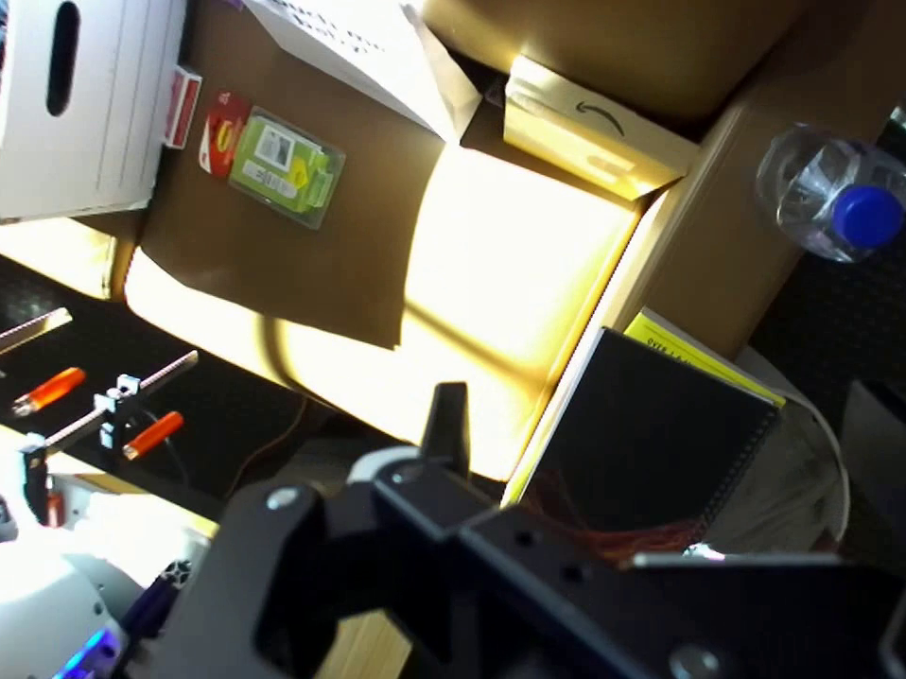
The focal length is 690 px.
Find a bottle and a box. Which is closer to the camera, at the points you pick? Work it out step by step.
Bottle: at (822, 188), depth: about 37.3 cm
Box: at (108, 124), depth: about 73.6 cm
Comparison: 37.3 < 73.6
Answer: bottle
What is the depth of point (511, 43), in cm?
54.0
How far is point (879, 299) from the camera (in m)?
1.19
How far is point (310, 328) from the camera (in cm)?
86.5
